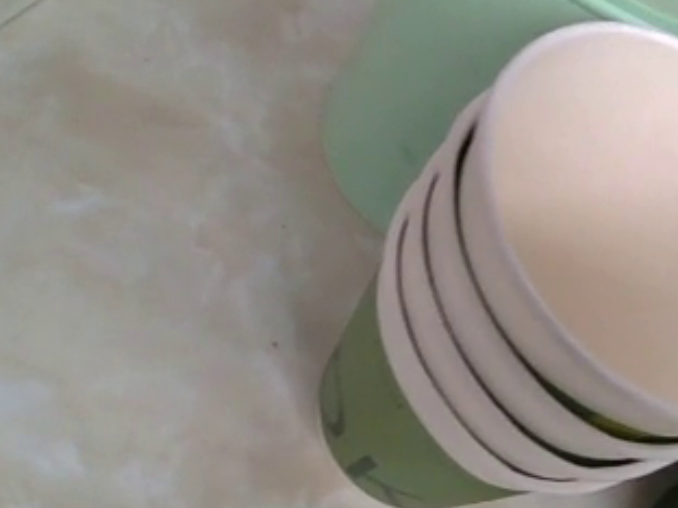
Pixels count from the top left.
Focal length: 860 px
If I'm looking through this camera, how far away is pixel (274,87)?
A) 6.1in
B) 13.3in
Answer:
B
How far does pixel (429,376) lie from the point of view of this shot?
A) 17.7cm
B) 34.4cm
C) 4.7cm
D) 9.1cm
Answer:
A
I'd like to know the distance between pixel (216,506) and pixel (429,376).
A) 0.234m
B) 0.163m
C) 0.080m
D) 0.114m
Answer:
D
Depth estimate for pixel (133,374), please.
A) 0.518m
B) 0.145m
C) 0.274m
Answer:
C
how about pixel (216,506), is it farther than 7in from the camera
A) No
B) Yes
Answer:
B
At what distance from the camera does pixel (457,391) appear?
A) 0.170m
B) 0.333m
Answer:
A
